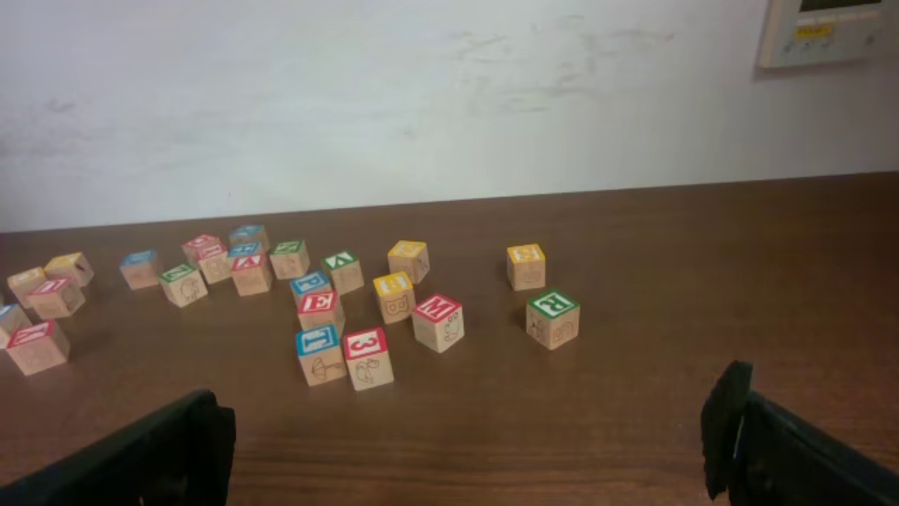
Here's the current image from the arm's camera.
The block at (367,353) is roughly 3.0 centimetres across.
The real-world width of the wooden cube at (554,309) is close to 3.8 centimetres.
